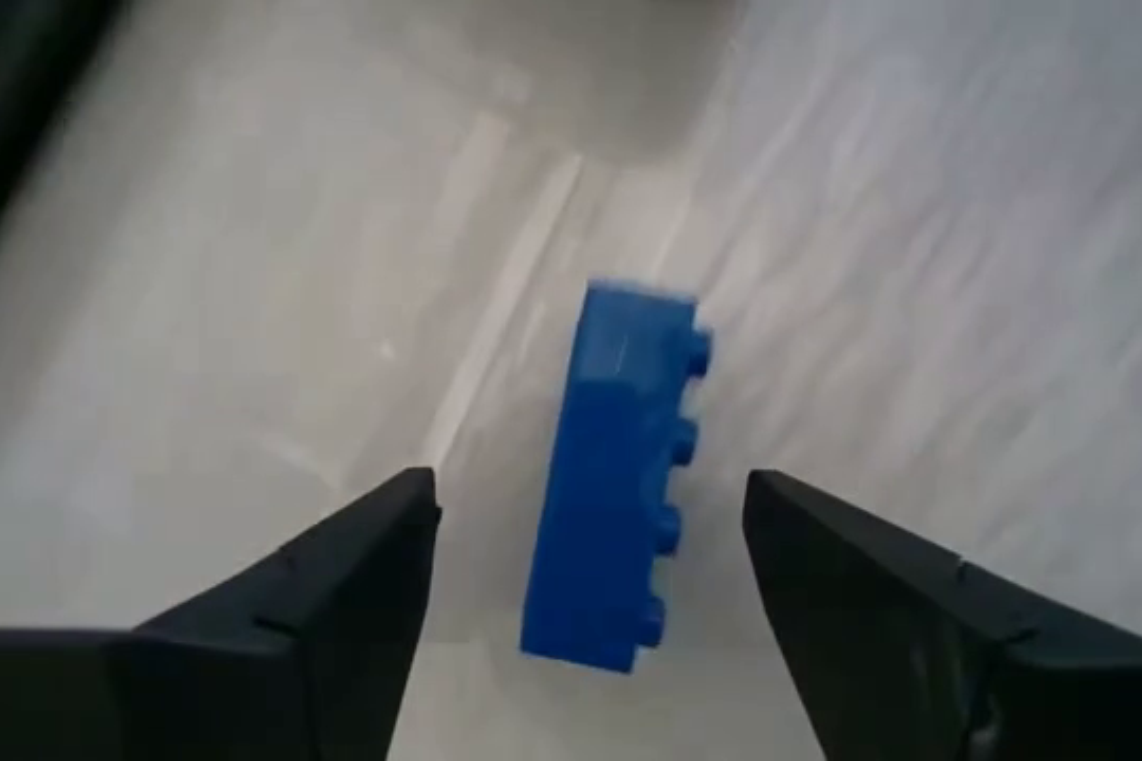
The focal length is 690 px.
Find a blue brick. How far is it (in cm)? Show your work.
Position in the image: (620, 476)
Edges: (585, 664), (653, 291)
Apparent size = √((653 − 585)² + (664 − 291)²) = 379 px
True size ≈ 6.4 cm
Distance from the camera = focal length × true size / apparent size = 690 × 6.4 / 379 = 11.7 cm
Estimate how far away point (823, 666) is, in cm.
8.3
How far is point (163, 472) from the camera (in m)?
0.155
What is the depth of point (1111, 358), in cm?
14.8
